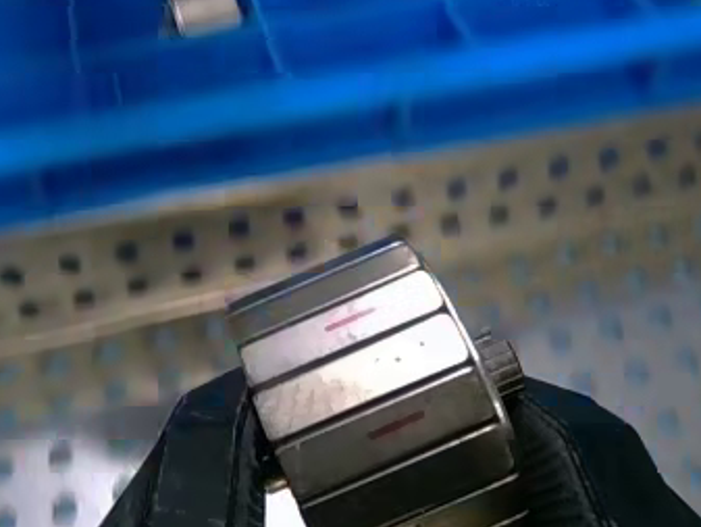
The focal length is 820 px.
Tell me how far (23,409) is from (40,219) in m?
0.049

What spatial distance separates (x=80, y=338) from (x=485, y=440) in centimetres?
16.0

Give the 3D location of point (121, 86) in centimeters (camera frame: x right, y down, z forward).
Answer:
(-7.1, -5.5, 25.6)

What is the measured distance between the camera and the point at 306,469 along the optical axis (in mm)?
83

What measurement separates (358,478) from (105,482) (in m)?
0.130

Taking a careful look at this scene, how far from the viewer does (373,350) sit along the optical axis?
0.285 feet

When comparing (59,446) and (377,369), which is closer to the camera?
(377,369)

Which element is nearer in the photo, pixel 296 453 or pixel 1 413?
pixel 296 453

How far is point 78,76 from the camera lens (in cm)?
25.0

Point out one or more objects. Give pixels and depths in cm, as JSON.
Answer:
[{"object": "roller", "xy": [379, 417], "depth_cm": 8.3}]

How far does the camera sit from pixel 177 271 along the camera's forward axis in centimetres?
22.3

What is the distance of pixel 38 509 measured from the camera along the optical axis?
18.8cm

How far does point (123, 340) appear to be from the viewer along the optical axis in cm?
21.8

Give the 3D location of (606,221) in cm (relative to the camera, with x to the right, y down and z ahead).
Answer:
(7.4, -1.2, 24.9)

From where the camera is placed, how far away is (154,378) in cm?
21.1

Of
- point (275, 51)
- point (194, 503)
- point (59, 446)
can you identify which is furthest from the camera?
point (275, 51)

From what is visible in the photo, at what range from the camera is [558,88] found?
233 mm

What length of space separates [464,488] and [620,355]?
0.151 meters
